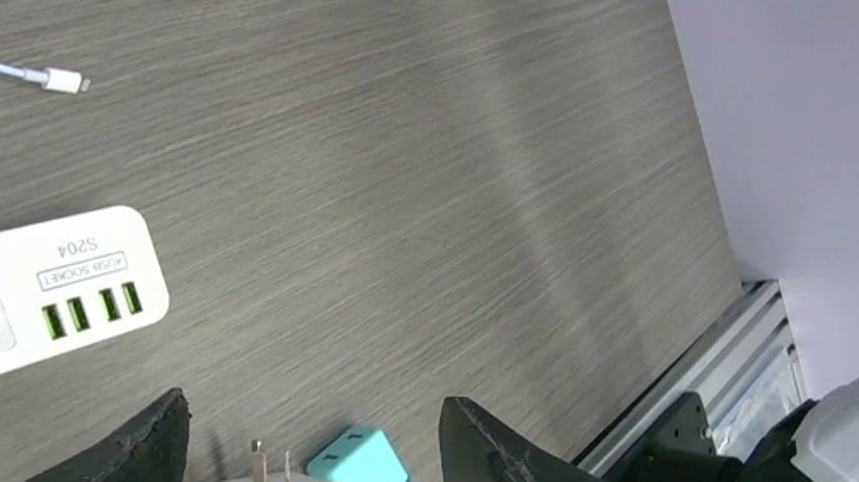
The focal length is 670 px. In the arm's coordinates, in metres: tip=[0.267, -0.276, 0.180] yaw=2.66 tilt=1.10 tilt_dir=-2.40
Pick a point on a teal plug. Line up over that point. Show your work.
Teal plug: pixel (360, 460)
Spot straight below the gripper: (101, 404)
Error right in the image ≈ 0.120 m
Error up in the image ≈ -0.027 m
Image right, in the arm's axes = (cos(yaw), sin(yaw)) = (cos(2.66), sin(2.66)) = (-0.886, 0.463)
Image up, in the arm's axes = (-sin(yaw), cos(yaw)) = (-0.463, -0.886)
Move = error right × image right + error up × image up = 0.120 × (-0.886, 0.463) + (-0.027) × (-0.463, -0.886) = (-0.094, 0.079) m
Target = tip + move = (0.267, -0.276) + (-0.094, 0.079) = (0.173, -0.197) m
Distance to move = √((-0.094)² + 0.079²) = 0.123 m
Lined up before moving (within 0.02 m)? 0.123 ≥ 0.02, so no
